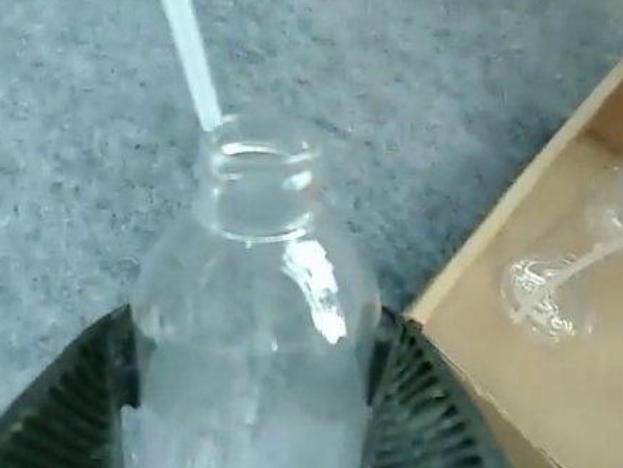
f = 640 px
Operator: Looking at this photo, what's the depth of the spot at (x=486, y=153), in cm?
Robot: 27.3 centimetres
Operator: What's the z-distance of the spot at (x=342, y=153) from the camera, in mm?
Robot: 260 millimetres
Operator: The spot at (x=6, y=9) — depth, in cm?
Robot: 26.0 centimetres
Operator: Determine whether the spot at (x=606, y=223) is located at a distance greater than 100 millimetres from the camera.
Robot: yes
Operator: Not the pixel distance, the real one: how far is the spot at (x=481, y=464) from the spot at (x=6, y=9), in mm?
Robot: 261 millimetres
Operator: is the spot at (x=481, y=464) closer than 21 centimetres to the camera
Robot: yes
